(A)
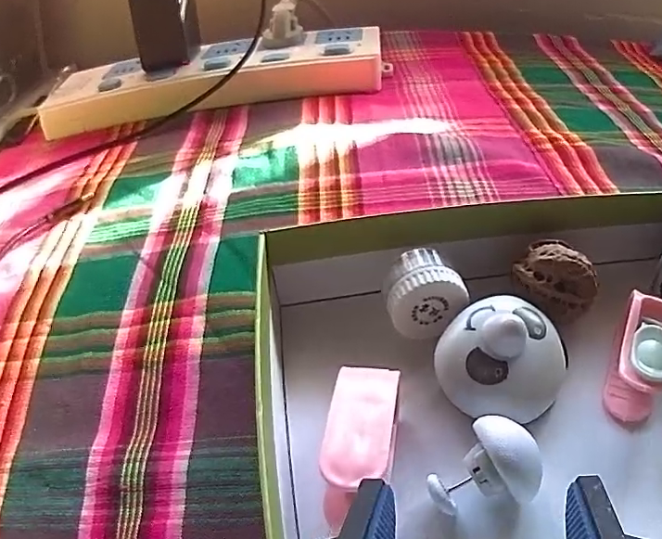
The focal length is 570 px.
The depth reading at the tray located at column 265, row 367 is 15.8 cm.
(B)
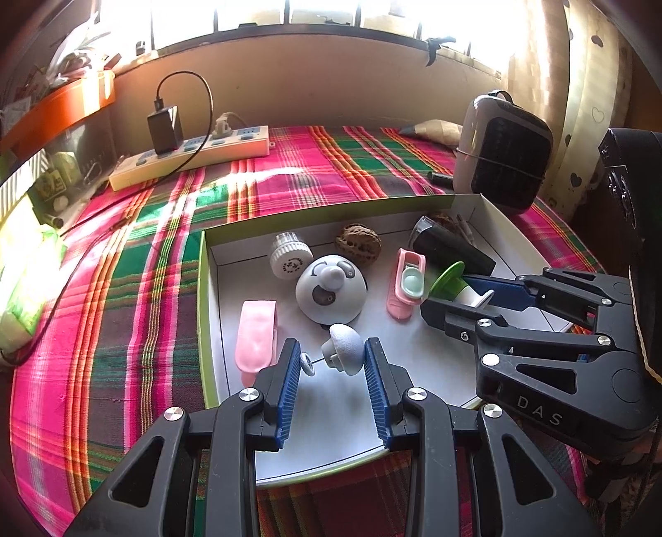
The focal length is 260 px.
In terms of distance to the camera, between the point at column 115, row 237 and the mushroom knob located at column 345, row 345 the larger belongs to the point at column 115, row 237.
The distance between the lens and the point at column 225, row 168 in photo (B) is 27.9 cm.
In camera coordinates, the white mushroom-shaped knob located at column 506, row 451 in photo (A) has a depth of 13.2 cm.
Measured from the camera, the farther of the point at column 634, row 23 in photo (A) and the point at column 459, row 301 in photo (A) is the point at column 634, row 23 in photo (A).
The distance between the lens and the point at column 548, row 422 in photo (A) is 16.4 cm.
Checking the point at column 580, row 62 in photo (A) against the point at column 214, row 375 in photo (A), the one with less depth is the point at column 214, row 375 in photo (A).
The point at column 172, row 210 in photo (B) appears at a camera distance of 22.1 cm.
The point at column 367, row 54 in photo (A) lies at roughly 35.9 cm from the camera.
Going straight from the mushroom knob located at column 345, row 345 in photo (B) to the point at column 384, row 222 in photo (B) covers 11.8 cm.
